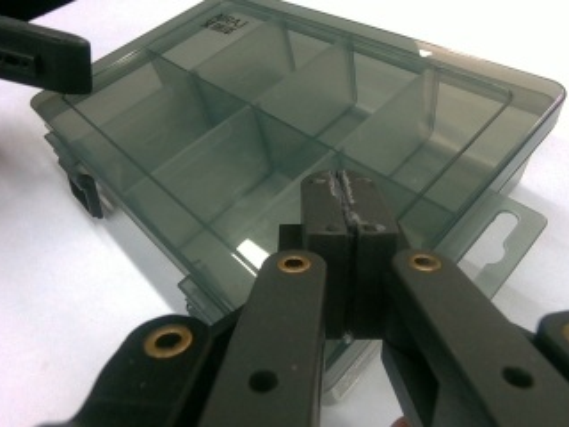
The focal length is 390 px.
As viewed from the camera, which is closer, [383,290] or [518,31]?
[383,290]

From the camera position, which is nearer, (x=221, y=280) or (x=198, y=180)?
(x=221, y=280)

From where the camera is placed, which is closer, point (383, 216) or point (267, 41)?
point (383, 216)

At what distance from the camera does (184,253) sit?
12.2 centimetres

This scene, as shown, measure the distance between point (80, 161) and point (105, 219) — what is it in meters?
0.042

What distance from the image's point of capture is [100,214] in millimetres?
196

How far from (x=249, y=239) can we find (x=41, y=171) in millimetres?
176

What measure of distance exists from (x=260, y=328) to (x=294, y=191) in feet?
0.245

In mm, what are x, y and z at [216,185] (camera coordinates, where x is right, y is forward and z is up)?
(-30, 174, 12)

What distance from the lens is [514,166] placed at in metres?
0.127

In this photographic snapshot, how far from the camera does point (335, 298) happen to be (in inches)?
3.16

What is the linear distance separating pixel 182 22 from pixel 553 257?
0.222 m

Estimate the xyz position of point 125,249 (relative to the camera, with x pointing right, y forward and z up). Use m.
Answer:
(-0.074, 0.185, -0.017)

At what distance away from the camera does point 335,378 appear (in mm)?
91

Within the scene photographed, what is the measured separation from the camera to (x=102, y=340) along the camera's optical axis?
0.159 metres

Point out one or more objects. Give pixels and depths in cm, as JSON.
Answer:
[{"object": "box", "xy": [287, 107], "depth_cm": 18.0}]

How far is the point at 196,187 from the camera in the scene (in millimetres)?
168

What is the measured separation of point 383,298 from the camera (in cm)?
7.9
